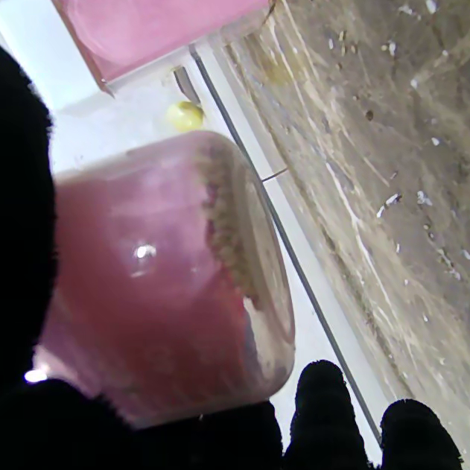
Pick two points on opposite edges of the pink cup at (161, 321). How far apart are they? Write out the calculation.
Physical size: about 6.2 cm
Endpoints: (123, 152), (184, 418)
Size in the image = sqrt((184 - 123)^2 + (418 - 152)^2) = 273 px
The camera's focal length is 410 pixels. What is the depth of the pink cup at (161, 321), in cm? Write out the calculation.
Depth = focal length * physical size / size in the image = 410 * 6.2 / 273 = 9.3 cm
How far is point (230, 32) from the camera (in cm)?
23.9
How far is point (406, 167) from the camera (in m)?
0.171
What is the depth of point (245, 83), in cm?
41.7
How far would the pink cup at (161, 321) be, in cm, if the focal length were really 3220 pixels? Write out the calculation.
Depth = focal length * physical size / size in the image = 3220 * 6.2 / 273 = 73.1 cm
